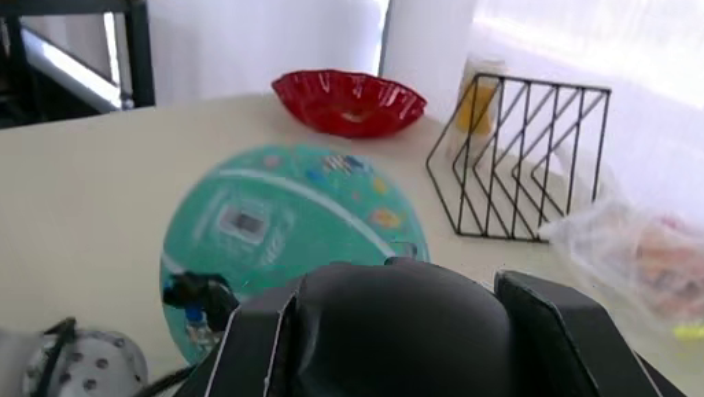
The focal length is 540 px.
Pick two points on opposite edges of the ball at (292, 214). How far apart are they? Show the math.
Real size ≈ 14.4 cm
Opposite edges: (163, 243), (399, 191)
Apparent size = √((399 − 163)² + (243 − 191)²) = 242 px
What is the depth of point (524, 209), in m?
0.664
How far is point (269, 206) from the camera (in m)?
0.285
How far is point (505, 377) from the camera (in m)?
0.069
